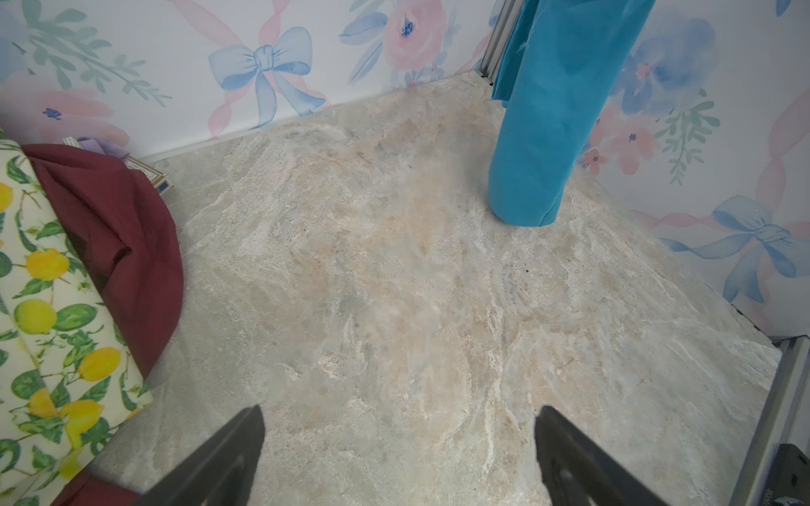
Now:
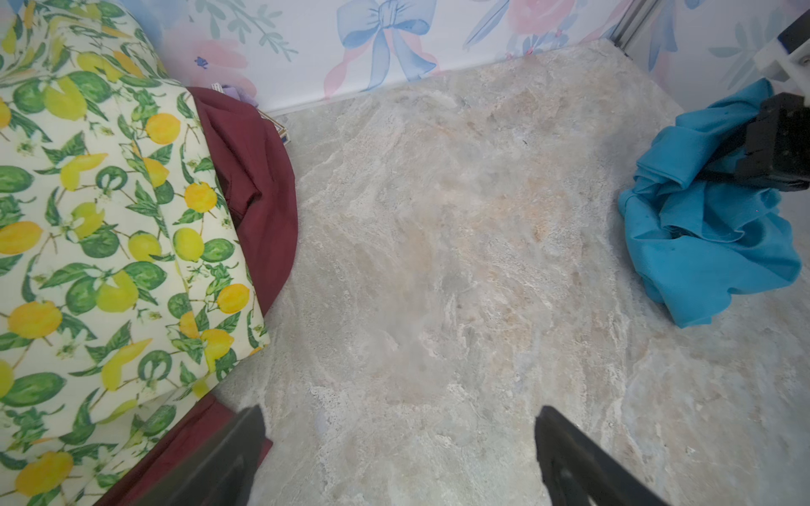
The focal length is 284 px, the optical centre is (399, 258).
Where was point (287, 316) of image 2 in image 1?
[176, 368]
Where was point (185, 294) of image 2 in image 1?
[35, 370]
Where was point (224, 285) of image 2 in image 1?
[86, 352]
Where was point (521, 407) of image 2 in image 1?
[416, 406]
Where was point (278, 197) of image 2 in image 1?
[155, 248]
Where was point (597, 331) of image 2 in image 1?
[477, 324]
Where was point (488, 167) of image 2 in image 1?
[378, 192]
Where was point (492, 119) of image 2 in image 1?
[379, 148]
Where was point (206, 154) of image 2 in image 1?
[52, 219]
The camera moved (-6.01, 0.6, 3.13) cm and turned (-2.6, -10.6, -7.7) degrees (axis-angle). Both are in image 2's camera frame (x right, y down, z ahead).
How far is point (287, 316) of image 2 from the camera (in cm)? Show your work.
In image 1: (176, 368)
Lens distortion: small
Corrected for the turn = (176, 368) rotated by (2.6, 10.6, 7.7) degrees = (243, 318)
Disparity in x = 243 - 287 = -44 px
Pixels from centre = 243 - 399 = -156 px
Depth = (focal length × move right - pixels from centre × move ahead) / disparity = (284 × (-6.01) - (-156) × 3.13) / (-44) = (-1706.84 - (-488.28)) / (-44) = -1218.56 / (-44) = 27.7 cm
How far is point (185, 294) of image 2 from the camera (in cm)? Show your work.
In image 1: (35, 370)
Lens distortion: small
Corrected for the turn = (35, 370) rotated by (2.6, 10.6, 7.7) degrees = (143, 300)
Disparity in x = 143 - 185 = -42 px
Pixels from centre = 143 - 399 = -256 px
Depth = (focal length × move right - pixels from centre × move ahead) / disparity = (284 × (-6.01) - (-256) × 3.13) / (-42) = (-1706.84 - (-801.28)) / (-42) = -905.56 / (-42) = 21.6 cm
